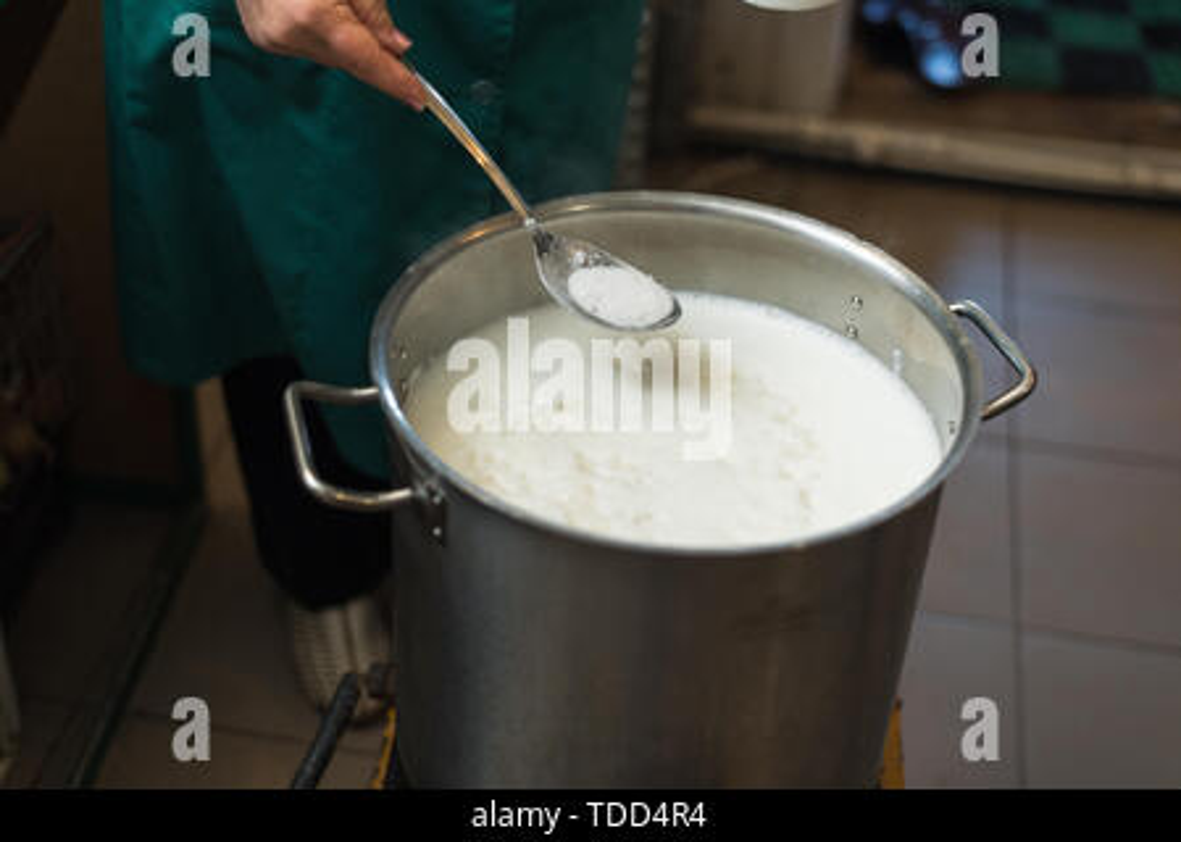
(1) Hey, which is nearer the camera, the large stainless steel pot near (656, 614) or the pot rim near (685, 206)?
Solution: the large stainless steel pot
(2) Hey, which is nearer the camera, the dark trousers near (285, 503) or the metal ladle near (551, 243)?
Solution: the metal ladle
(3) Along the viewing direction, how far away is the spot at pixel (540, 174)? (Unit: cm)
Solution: 166.8 cm
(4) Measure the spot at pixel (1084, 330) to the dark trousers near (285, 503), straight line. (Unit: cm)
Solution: 112.1 cm
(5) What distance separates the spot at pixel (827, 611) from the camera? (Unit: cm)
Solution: 120.7 cm
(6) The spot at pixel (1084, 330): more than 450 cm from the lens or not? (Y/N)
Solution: N
